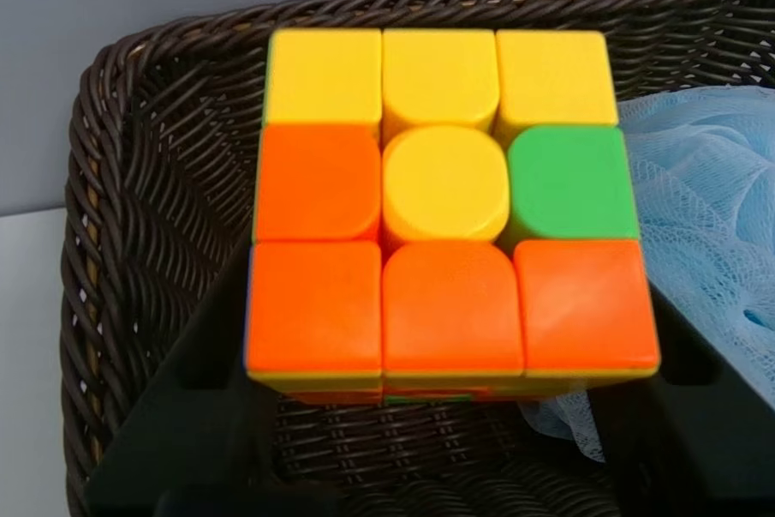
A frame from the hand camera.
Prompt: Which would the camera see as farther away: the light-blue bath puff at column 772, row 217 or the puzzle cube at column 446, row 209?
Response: The light-blue bath puff

